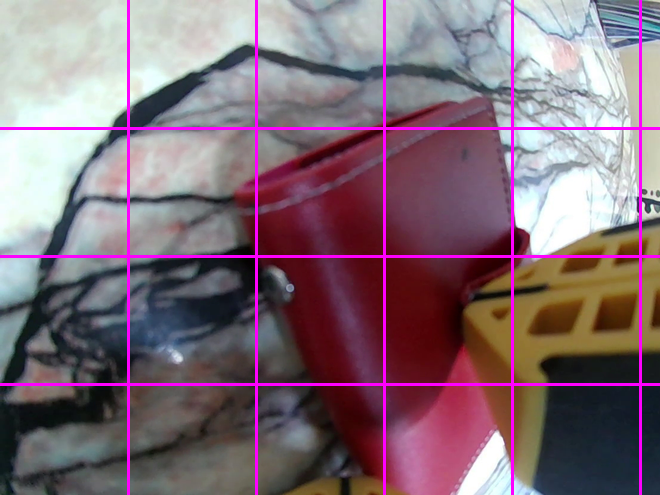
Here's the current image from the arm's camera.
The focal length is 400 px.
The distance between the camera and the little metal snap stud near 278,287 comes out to 63 millimetres.
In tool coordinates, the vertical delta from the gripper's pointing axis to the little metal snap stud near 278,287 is 55 millimetres up.
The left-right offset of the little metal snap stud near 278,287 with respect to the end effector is 6 millimetres to the left.
